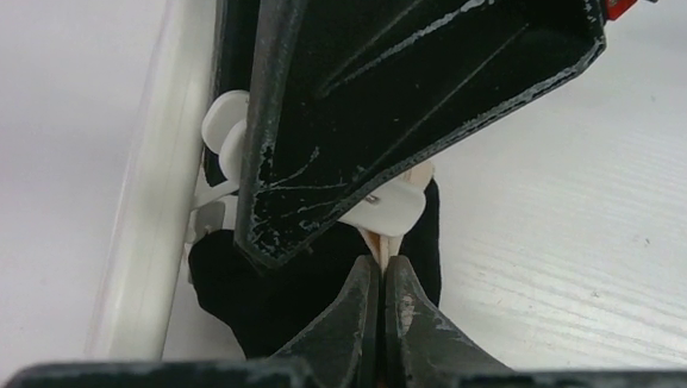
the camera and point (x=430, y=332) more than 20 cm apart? no
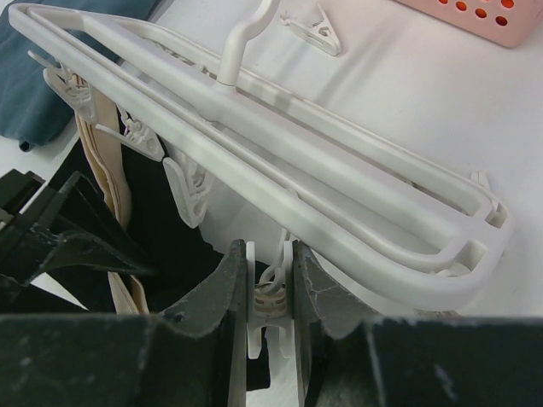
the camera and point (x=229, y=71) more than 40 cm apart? no
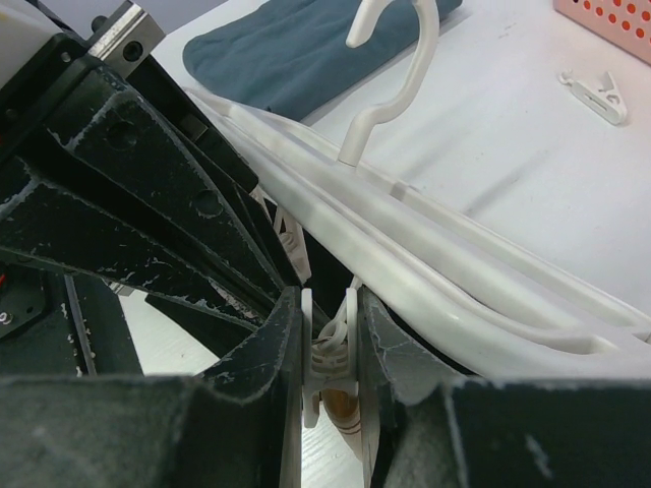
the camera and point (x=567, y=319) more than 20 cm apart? no
